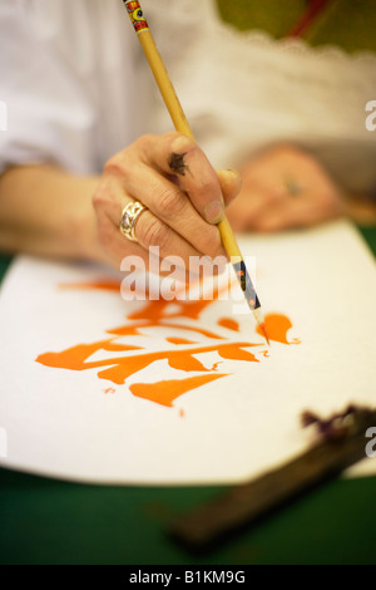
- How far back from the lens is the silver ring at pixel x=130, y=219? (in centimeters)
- I'd estimate 45.5cm.
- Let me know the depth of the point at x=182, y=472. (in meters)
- Depth: 0.359m.
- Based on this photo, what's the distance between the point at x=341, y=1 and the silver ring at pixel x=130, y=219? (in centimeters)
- They're about 23.6cm apart.
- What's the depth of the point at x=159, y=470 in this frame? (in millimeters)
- 360mm.
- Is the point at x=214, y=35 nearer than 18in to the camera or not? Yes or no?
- no
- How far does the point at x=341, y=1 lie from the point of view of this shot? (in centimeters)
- Close to 56.5cm.
